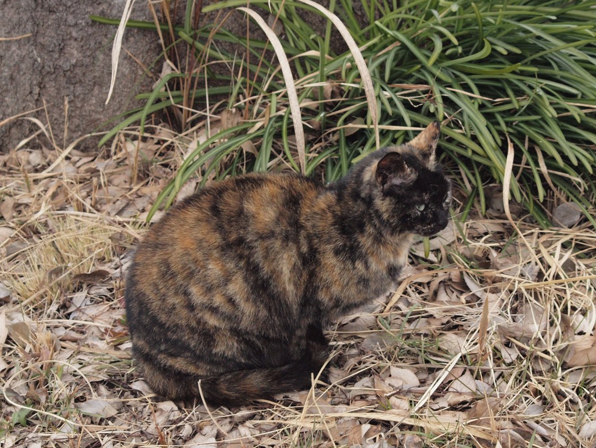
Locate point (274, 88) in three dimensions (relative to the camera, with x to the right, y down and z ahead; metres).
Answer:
(-0.13, -0.76, 3.75)

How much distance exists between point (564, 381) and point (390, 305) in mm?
840

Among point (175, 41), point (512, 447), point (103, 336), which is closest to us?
point (512, 447)

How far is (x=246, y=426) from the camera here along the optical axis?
8.72 ft

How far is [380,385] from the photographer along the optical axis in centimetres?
274

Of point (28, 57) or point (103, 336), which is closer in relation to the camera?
point (103, 336)

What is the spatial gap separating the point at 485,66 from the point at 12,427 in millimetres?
2680

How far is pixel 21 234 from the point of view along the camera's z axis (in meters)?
3.58

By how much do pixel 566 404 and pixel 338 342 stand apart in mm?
1002

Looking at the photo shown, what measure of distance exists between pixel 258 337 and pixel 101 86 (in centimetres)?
187

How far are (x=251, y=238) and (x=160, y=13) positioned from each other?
168 centimetres

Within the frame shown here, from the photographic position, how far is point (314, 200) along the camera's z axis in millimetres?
2839

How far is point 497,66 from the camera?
3268 millimetres

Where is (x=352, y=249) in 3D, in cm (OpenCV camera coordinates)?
(23, 11, 279)

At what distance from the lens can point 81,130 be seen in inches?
155

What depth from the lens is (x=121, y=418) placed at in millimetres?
2721

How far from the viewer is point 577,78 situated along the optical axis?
127 inches

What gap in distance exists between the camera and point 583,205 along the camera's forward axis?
11.1ft

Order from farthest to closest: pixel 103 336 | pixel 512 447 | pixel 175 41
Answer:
pixel 175 41 > pixel 103 336 > pixel 512 447

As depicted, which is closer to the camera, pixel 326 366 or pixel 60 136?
pixel 326 366

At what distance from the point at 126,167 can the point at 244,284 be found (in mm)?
1483

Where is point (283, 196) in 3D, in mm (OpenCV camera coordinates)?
(-59, -113, 2813)

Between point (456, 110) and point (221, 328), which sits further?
point (456, 110)
